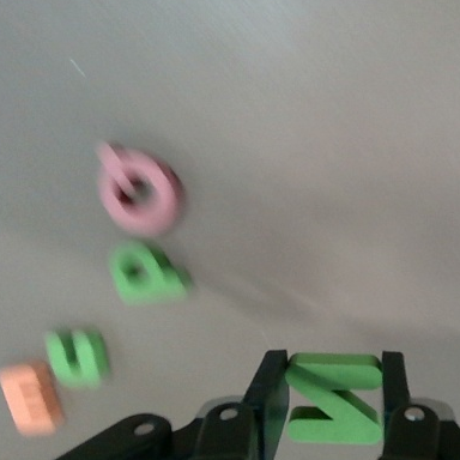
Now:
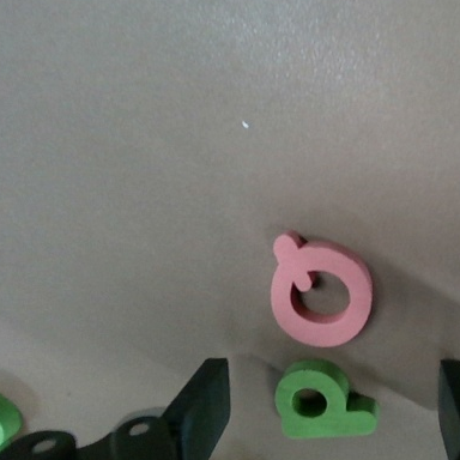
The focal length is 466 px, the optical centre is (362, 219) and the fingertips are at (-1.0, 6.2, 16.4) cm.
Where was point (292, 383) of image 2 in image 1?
[123, 259]
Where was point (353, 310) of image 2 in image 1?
[163, 208]
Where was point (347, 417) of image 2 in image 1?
[165, 287]
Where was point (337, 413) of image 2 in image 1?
[157, 283]
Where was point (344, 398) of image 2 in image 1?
[162, 273]
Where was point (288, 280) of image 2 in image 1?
[111, 180]
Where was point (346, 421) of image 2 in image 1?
[163, 288]
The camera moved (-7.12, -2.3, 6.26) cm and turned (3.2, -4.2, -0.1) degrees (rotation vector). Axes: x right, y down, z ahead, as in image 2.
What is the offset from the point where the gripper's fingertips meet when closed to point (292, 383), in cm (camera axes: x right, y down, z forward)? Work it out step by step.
Same point in image 1: (123, 259)
Lens distortion: small
With the camera's turn undone = (123, 259) rotated by (-3.2, 4.2, 0.1) degrees = (163, 283)
Shift in x = 163 − 292 = -129 px
Pixels from centre = 163 − 362 = -199 px
Depth = (focal length × move right − pixels from centre × move ahead) ÷ shift = (466 × (-7.12) − (-199) × 6.26) ÷ (-129) = (-3317.92 − (-1245.74)) ÷ (-129) = -2072.18 ÷ (-129) = 16.1 cm
Right of the camera = (x − centre x) × depth ÷ focal length = (292 − 362) × 16.1 ÷ 466 = -2.4 cm
Down from the camera = (y − centre y) × depth ÷ focal length = (383 − 219) × 16.1 ÷ 466 = 5.7 cm
Offset = (right, down, depth) − fingertips = (-2.4, 5.7, 16.1) − (-1.0, 6.2, 16.4) = (-1.4, -0.5, -0.3) cm
Would the fingertips close on that exact spot? yes
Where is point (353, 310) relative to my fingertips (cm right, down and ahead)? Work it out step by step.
Same point in image 1: (163, 208)
Lens distortion: small
With the camera's turn undone = (163, 208) rotated by (-3.2, 4.2, 0.1) degrees = (202, 234)
Shift in x = 202 − 353 = -151 px
Pixels from centre = 202 − 362 = -160 px
Depth = (focal length × move right − pixels from centre × move ahead) ÷ shift = (466 × (-7.12) − (-160) × 6.26) ÷ (-151) = (-3317.92 − (-1001.6)) ÷ (-151) = -2316.32 ÷ (-151) = 15.3 cm
Right of the camera = (x − centre x) × depth ÷ focal length = (353 − 362) × 15.3 ÷ 466 = -0.3 cm
Down from the camera = (y − centre y) × depth ÷ focal length = (310 − 219) × 15.3 ÷ 466 = 3.0 cm
Offset = (right, down, depth) − fingertips = (-0.3, 3.0, 15.3) − (-1.0, 6.2, 16.4) = (0.7, -3.2, -1.1) cm
Would the fingertips close on that exact spot? no
